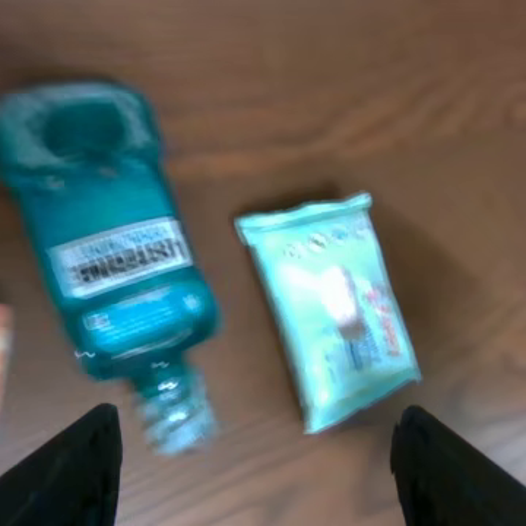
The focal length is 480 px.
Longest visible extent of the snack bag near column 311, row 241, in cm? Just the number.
11.9
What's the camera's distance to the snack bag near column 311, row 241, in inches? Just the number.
10.4
